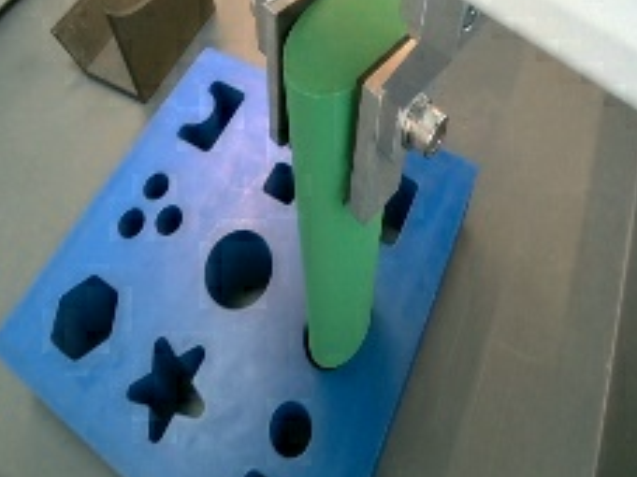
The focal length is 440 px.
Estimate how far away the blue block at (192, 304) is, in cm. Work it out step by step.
Actual size ≈ 23.1 cm
Edge pixels: (60, 246), (399, 396)
Size in pixels = √((399 − 60)² + (396 − 246)²) = 371 px
Depth = focal length × actual size ÷ size in pixels = 440 × 23.1 ÷ 371 = 27.4 cm
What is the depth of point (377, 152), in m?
0.12
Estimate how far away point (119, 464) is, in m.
0.23
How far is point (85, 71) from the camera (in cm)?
44.5
